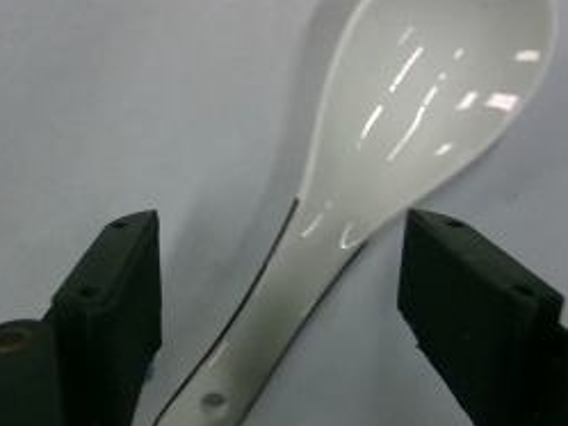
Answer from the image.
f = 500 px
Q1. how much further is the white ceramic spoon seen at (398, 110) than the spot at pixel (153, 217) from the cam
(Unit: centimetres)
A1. 2.1 centimeters

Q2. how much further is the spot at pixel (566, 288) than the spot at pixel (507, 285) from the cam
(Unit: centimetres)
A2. 5.8 centimeters

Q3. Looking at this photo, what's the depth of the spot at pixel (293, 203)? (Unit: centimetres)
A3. 12.2 centimeters

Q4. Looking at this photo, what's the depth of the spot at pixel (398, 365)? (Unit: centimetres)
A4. 12.6 centimeters

